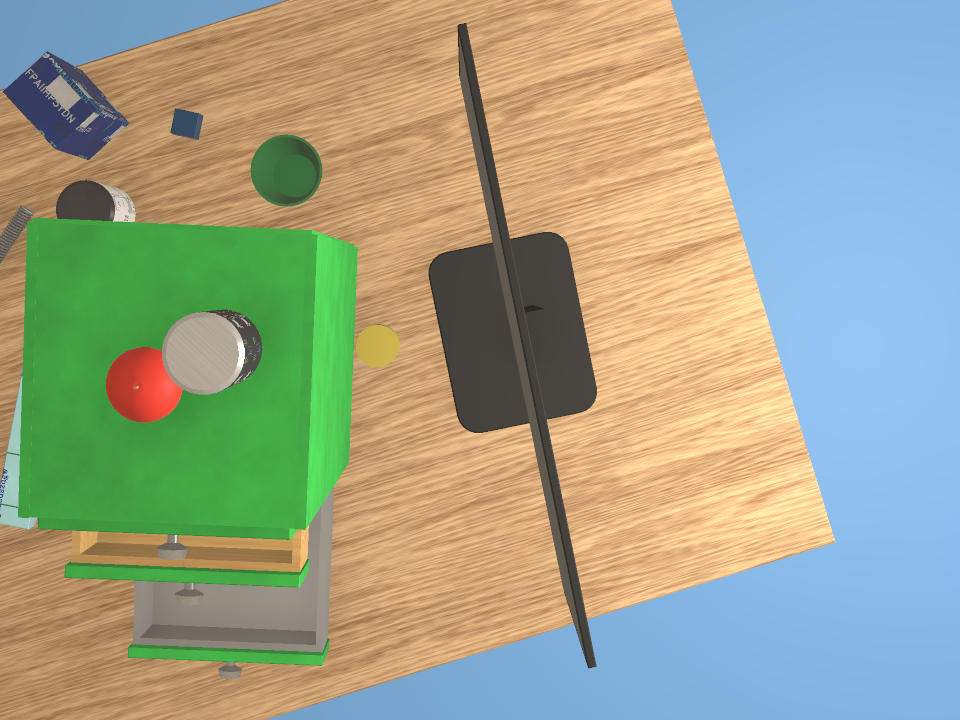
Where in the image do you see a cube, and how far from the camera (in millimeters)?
(186, 124), 1921 millimeters

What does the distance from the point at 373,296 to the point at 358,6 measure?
34.3 cm

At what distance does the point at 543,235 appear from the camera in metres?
1.950

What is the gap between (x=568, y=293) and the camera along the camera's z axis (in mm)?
1954

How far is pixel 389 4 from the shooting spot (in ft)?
6.384

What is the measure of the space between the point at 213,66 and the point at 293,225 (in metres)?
0.210

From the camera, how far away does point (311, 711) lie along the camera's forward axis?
2.806 metres

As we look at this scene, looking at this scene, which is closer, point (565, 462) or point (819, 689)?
point (565, 462)

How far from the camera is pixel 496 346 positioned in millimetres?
1956

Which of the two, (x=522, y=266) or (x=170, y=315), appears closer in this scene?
(x=170, y=315)

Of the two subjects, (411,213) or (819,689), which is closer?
(411,213)

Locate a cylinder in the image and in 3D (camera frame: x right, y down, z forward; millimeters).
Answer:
(377, 345), at (-120, -17, 1927)

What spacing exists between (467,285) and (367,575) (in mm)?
369

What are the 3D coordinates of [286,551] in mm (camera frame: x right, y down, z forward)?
(-193, 191, 1639)

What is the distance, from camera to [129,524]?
1446mm

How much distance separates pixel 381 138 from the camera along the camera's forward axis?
76.90 inches

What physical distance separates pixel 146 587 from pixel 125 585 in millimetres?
67

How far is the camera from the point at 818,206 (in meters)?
2.773

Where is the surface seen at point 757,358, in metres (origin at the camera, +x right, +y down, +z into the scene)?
(0.333, -0.002, 1.970)
